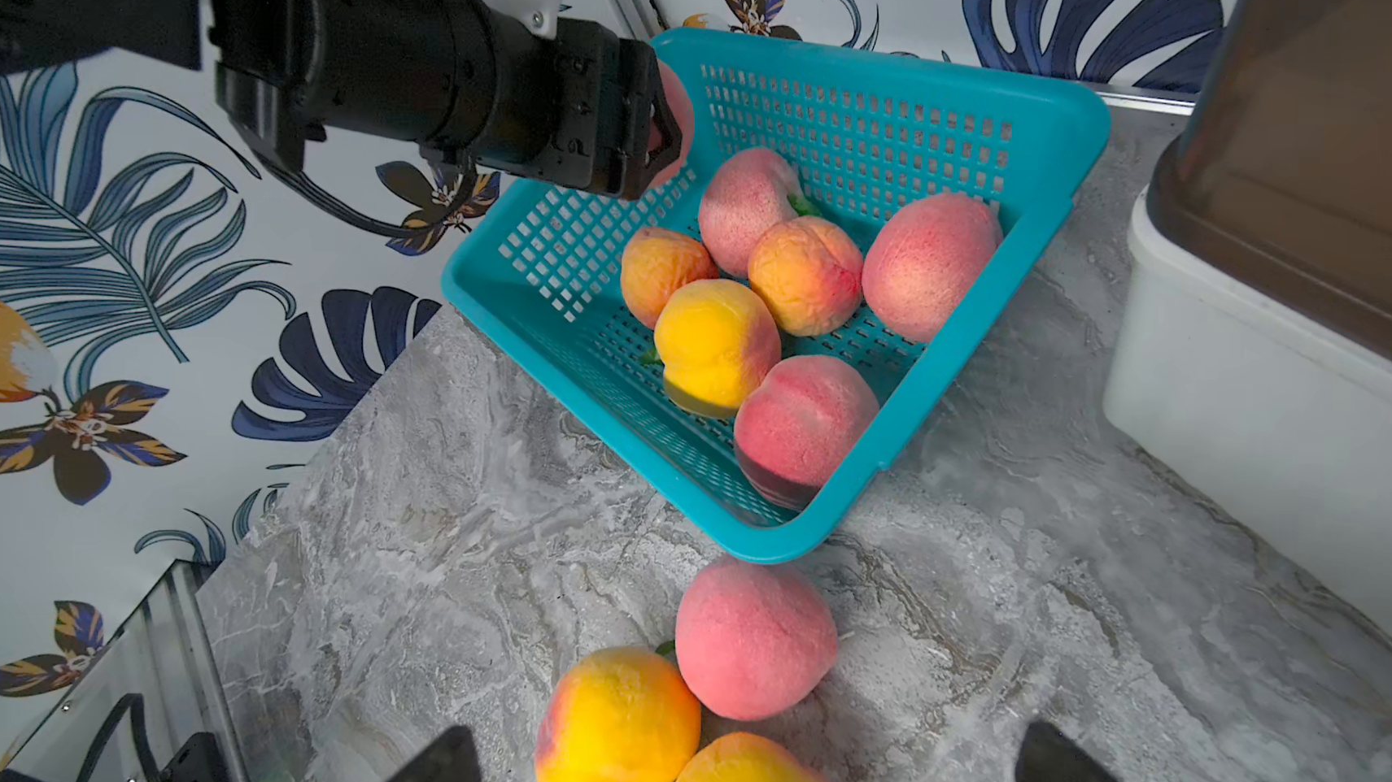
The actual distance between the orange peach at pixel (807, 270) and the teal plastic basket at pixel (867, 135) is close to 4 inches.
